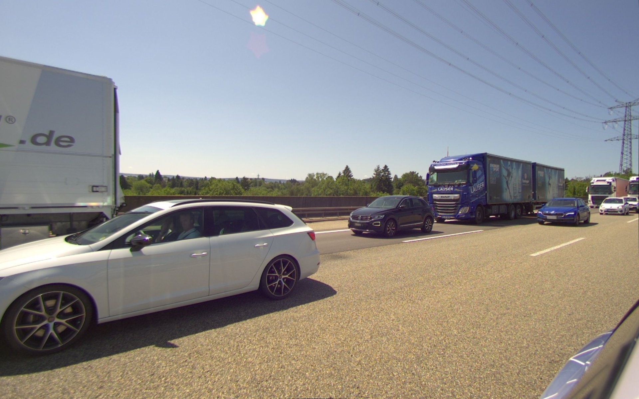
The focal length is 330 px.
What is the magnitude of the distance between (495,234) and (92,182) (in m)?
13.2

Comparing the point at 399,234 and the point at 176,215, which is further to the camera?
the point at 399,234

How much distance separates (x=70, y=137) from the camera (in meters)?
6.02

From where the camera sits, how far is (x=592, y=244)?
10.3 meters

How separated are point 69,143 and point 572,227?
19560mm

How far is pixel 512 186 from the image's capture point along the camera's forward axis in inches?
828

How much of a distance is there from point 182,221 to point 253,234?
94 centimetres

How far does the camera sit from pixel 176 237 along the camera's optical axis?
4.04m

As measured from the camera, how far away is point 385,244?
10.1 metres

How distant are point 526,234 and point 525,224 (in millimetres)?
5029

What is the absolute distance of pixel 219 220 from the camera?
4281mm

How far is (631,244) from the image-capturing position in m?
10.4

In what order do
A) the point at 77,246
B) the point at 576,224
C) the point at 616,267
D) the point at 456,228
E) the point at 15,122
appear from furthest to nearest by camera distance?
the point at 576,224 > the point at 456,228 > the point at 616,267 > the point at 15,122 > the point at 77,246

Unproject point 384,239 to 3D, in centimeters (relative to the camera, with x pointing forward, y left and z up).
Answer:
(1141, -240, -145)

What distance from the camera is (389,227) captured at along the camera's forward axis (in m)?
12.2

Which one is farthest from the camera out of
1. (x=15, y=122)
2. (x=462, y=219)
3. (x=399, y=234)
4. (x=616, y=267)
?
(x=462, y=219)

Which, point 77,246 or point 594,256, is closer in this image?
point 77,246

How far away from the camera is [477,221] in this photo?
1815 centimetres

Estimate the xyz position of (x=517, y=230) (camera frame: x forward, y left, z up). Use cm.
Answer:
(1441, -879, -147)

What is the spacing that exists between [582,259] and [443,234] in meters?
5.02

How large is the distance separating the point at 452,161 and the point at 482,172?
181 centimetres

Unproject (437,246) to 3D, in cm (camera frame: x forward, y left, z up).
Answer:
(986, -364, -146)

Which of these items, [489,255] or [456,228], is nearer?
[489,255]
